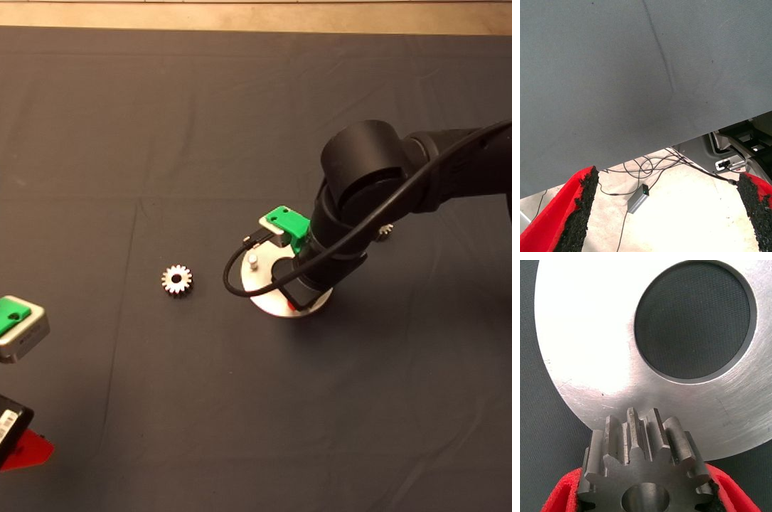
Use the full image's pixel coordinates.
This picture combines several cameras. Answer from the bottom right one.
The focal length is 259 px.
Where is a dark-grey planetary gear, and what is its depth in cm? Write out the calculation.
Pixel: (642, 481)
Endpoints: (579, 489), (703, 460)
Size in the image = √((703 - 579)² + (489 - 460)²) = 127 px
Real size ≈ 3.9 cm
Depth = focal length · real size / size in the image = 259 · 3.9 / 127 = 8.0 cm
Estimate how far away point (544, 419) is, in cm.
13.8
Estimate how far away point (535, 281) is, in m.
0.111
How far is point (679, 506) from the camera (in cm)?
8.0
